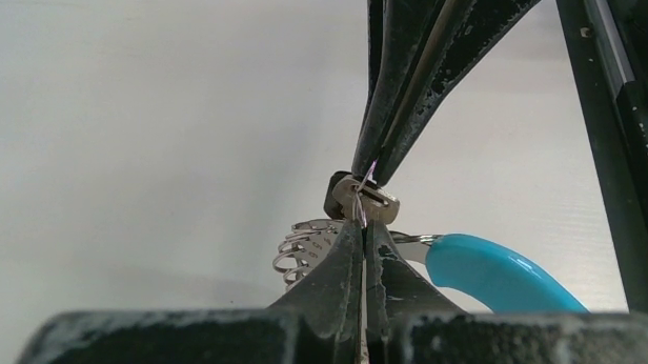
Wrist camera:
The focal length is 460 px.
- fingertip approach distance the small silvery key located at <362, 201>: 11 millimetres
